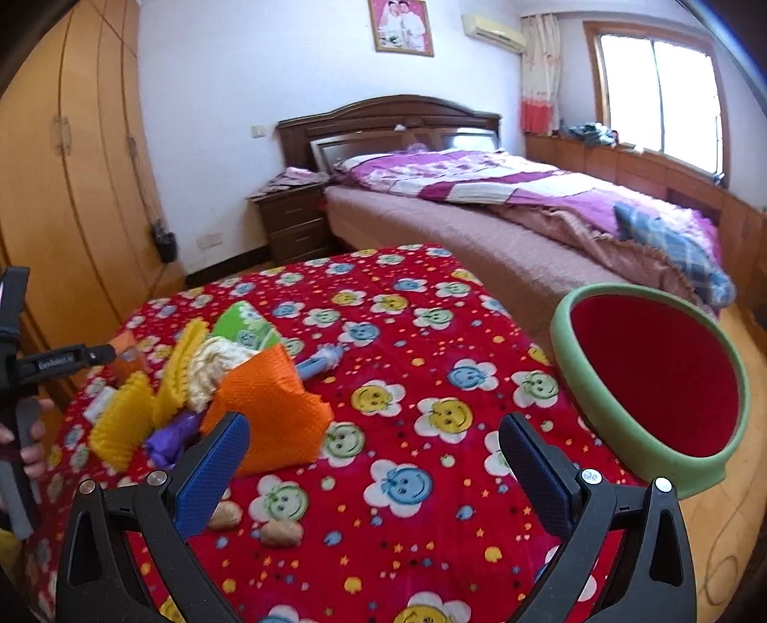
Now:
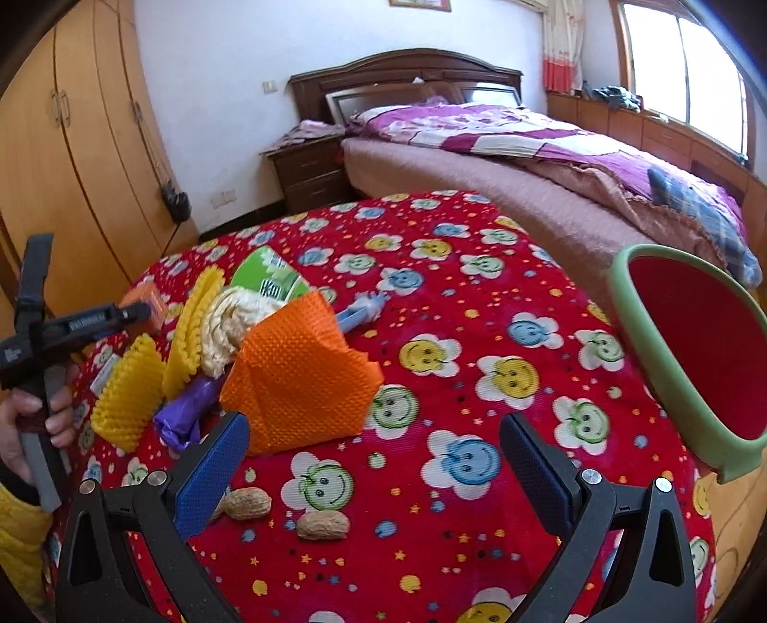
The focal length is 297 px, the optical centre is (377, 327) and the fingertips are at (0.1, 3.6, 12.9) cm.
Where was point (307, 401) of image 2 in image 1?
[272, 433]
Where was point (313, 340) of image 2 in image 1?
[275, 384]
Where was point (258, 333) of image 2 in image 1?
[233, 376]
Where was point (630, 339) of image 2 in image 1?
[564, 377]
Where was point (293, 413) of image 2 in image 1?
[261, 443]
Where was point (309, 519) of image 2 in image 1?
[271, 529]
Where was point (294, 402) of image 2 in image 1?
[261, 434]
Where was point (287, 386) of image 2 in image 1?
[255, 419]
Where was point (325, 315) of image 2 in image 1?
[285, 364]
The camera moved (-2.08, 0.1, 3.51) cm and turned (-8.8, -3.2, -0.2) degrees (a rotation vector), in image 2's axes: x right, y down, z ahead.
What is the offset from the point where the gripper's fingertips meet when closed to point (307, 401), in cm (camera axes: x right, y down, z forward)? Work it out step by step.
Match in image 1: (272, 433)
Lens distortion: too large to triangulate
Estimated depth ≈ 14.1 cm
Right of the camera ≈ -3.4 cm
Down from the camera ≈ 3.7 cm
Offset = (right, down, depth) − fingertips = (-3.4, 3.7, 14.1) − (0.1, 3.6, 12.9) = (-3.5, 0.1, 1.2) cm
Between the fingers? maybe
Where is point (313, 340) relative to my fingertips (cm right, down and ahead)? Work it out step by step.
Match in image 1: (275, 384)
Lens distortion: too large to triangulate
Estimated depth ≈ 13.4 cm
Right of the camera = (x − centre x) × depth / focal length = (313 − 377) × 13.4 / 297 = -2.9 cm
Down from the camera = (y − centre y) × depth / focal length = (340 − 327) × 13.4 / 297 = 0.6 cm
Offset = (right, down, depth) − fingertips = (-2.9, 0.6, 13.4) − (0.1, 3.6, 12.9) = (-3.0, -3.0, 0.5) cm
Between the fingers? no
